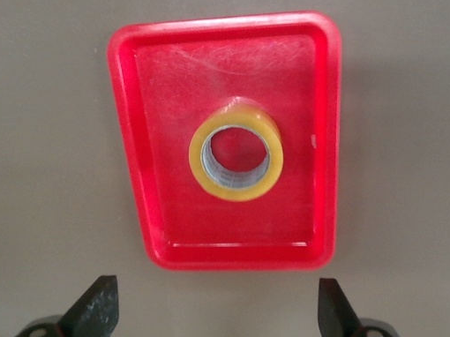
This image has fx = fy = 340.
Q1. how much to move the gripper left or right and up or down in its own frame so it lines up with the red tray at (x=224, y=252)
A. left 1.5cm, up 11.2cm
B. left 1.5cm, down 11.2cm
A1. B. left 1.5cm, down 11.2cm

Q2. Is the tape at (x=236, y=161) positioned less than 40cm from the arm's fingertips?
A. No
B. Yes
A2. B. Yes

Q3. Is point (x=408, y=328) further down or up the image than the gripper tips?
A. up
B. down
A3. B. down

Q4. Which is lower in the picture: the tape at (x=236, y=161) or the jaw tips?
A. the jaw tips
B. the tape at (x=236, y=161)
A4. A. the jaw tips

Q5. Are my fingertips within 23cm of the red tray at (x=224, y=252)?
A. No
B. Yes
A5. A. No

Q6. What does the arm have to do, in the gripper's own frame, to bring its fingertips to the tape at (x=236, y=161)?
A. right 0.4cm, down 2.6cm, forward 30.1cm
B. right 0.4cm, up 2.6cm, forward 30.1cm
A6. B. right 0.4cm, up 2.6cm, forward 30.1cm

